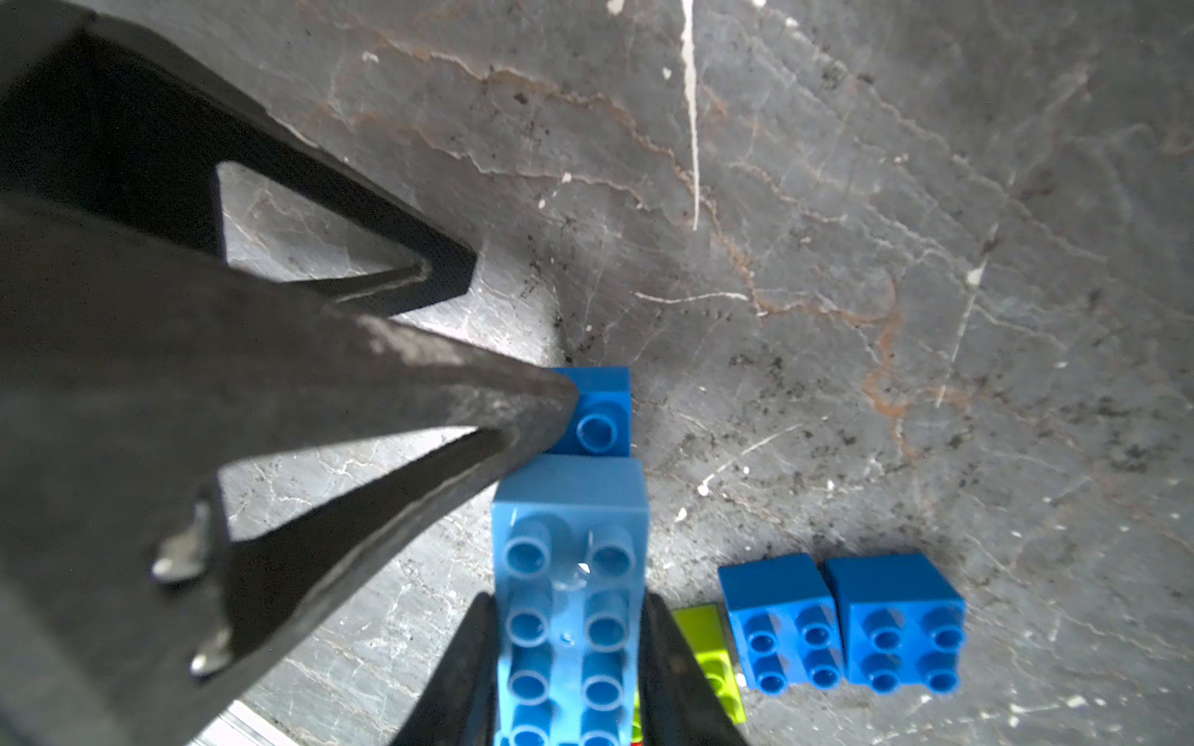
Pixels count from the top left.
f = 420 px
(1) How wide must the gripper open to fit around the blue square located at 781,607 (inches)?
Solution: 1.2 inches
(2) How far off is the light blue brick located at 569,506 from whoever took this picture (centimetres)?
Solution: 8.5 centimetres
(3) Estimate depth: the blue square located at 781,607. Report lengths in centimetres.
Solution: 13.2 centimetres
